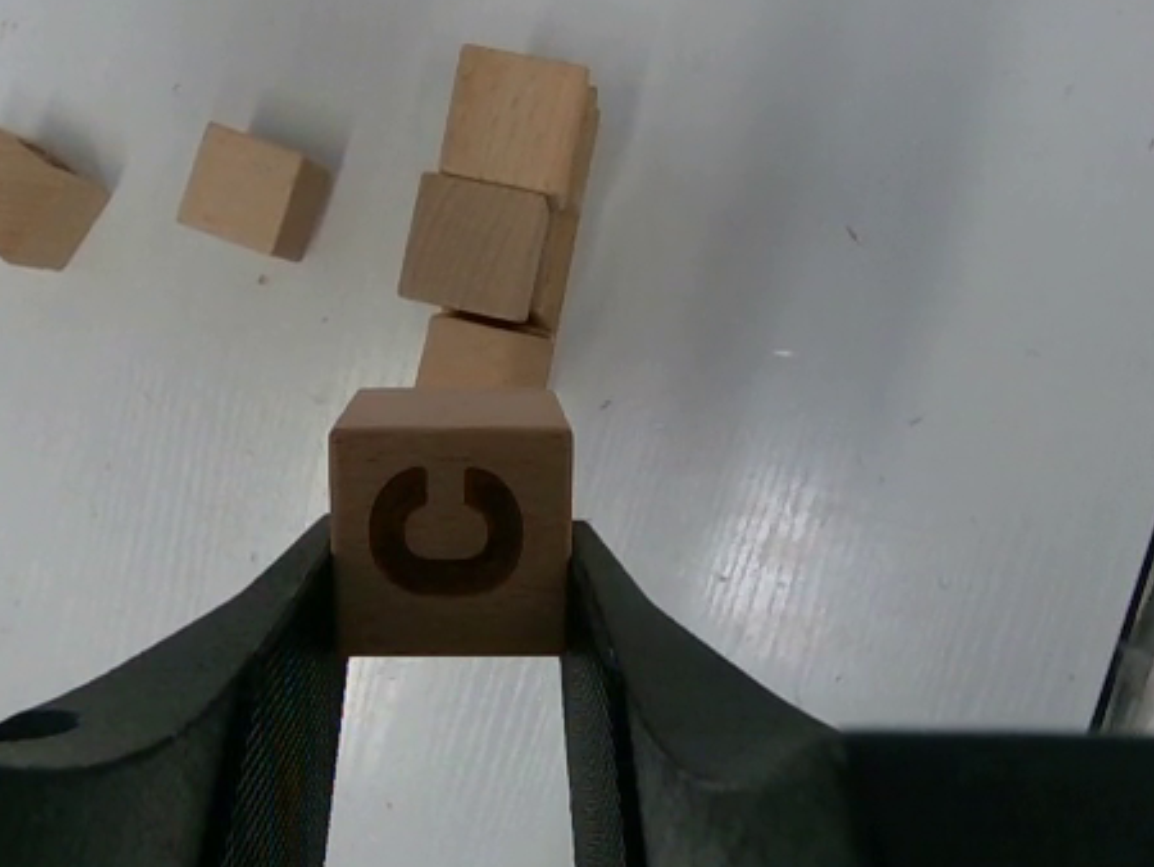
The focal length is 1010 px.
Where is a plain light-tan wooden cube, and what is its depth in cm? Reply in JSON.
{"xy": [257, 193], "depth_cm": 27.9}
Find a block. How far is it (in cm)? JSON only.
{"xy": [452, 506], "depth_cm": 12.8}
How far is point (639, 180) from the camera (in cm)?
29.9
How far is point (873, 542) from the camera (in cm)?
30.3
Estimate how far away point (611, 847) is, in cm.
8.2
